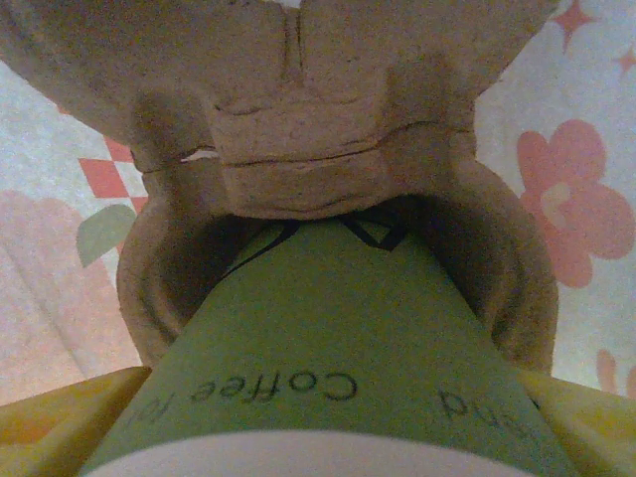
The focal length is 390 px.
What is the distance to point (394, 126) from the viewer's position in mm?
75

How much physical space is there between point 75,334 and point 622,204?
0.192 m

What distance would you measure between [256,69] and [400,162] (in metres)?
0.032

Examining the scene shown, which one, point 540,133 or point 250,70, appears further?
point 540,133

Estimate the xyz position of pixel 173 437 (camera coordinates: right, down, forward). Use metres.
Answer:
(-0.017, 0.025, 0.048)

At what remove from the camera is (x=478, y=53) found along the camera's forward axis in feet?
0.221

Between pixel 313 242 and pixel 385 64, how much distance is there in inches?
1.43

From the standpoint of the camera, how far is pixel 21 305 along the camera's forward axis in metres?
0.145

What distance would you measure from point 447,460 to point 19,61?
0.090m

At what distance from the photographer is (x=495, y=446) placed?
4.9 cm

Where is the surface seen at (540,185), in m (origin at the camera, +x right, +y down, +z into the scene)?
(0.066, -0.016, 0.112)

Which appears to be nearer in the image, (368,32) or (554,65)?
(368,32)

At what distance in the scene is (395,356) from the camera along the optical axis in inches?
2.22

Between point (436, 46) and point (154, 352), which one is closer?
point (436, 46)

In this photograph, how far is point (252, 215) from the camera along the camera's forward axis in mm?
82

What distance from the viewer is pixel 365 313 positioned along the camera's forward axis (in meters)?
0.063

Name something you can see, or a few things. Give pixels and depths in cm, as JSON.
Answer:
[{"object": "takeout coffee", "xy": [328, 329], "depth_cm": 6.0}, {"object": "pulp cup carrier", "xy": [299, 130], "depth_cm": 7.3}]

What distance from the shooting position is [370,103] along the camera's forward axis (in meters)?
0.071
